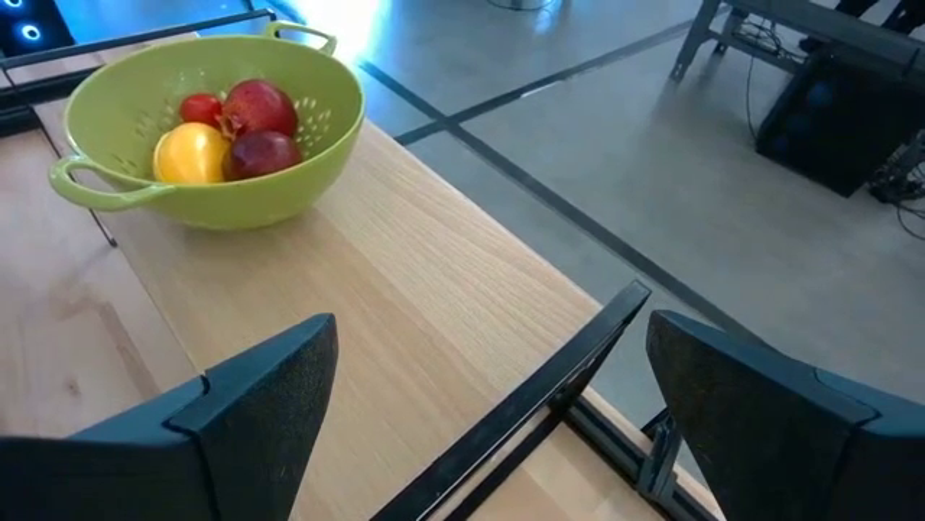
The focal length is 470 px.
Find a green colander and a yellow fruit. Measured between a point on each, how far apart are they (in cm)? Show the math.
Green colander: pixel (120, 115), depth ≈ 26.9 cm
Yellow fruit: pixel (191, 149), depth ≈ 26.7 cm
Difference in the image plane ≈ 4.8 cm
Depth difference = 26.9 - 26.7 = 0.2 cm
Distance = √(difference in the image plane² + depth difference²) = √(4.8² + 0.2²) = 4.8 cm
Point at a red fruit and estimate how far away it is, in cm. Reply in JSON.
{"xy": [257, 110], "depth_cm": 28.6}
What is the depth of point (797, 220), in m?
1.990
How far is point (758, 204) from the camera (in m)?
2.030
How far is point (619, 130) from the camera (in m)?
2.298
